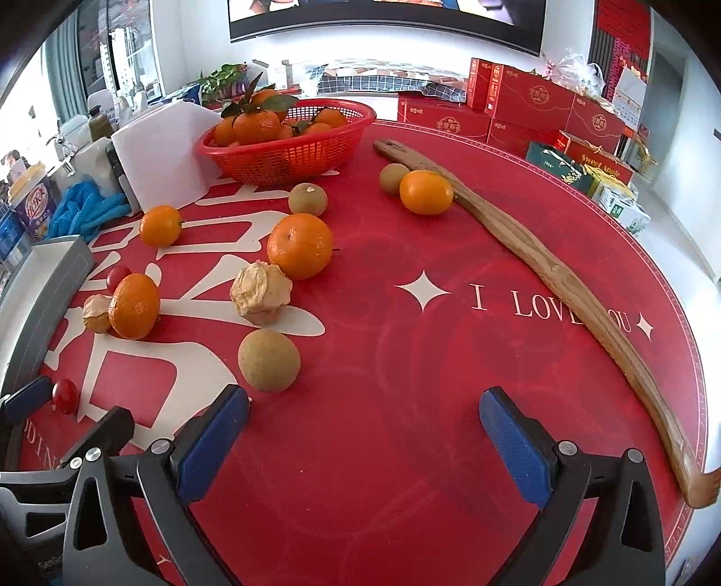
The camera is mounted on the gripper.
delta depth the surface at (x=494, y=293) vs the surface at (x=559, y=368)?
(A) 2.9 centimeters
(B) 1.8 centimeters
A
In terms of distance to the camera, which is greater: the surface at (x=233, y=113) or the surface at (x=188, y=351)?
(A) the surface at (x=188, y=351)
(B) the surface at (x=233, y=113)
B
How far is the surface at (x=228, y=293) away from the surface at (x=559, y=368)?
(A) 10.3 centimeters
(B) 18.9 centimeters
B
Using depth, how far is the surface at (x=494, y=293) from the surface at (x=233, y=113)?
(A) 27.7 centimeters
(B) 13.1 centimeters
A
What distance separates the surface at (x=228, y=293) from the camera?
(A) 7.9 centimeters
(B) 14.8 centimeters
B
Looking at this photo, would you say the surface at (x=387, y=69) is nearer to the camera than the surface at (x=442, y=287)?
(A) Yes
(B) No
B
